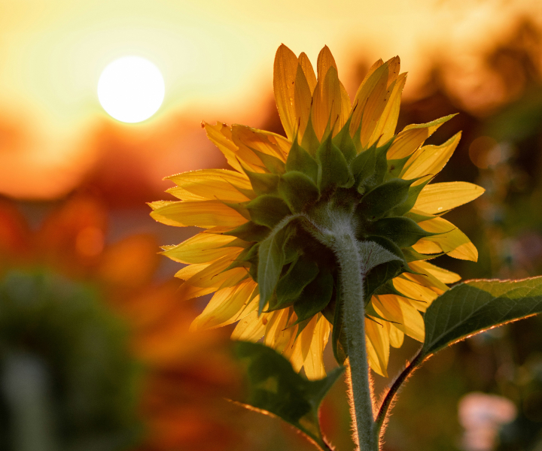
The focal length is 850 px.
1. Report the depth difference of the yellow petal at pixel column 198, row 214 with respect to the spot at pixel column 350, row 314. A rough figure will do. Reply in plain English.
The yellow petal at pixel column 198, row 214 is 0.07 meters farther back.
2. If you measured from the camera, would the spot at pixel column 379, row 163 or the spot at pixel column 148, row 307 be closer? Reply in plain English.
Looks like the spot at pixel column 148, row 307.
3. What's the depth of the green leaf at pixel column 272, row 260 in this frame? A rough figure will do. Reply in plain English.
Its depth is about 0.39 meters.
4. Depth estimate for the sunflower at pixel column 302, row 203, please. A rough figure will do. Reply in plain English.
That's 0.42 meters.
